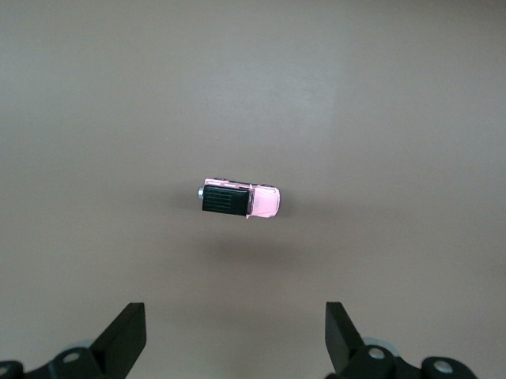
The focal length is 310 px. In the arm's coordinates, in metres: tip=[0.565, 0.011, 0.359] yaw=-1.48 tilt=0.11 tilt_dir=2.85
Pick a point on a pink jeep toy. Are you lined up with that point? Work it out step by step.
Pink jeep toy: pixel (222, 195)
Spot straight below the gripper: (257, 192)
Gap right in the image: about -0.053 m
Gap up in the image: about -0.001 m
Image right, in the arm's axes = (cos(yaw), sin(yaw)) = (cos(-1.48), sin(-1.48)) = (0.091, -0.996)
Image up, in the arm's axes = (-sin(yaw), cos(yaw)) = (0.996, 0.091)
Move = gap right * image right + gap up * image up = -0.053 * (0.091, -0.996) + (-0.001) * (0.996, 0.091) = (-0.006, 0.053) m
New position = tip + move = (0.565, 0.011) + (-0.006, 0.053) = (0.559, 0.064) m
Length of the move = sqrt((-0.006)^2 + 0.053^2) = 0.053 m
Lined up (within 0.02 m)? 0.053 >= 0.02, so no
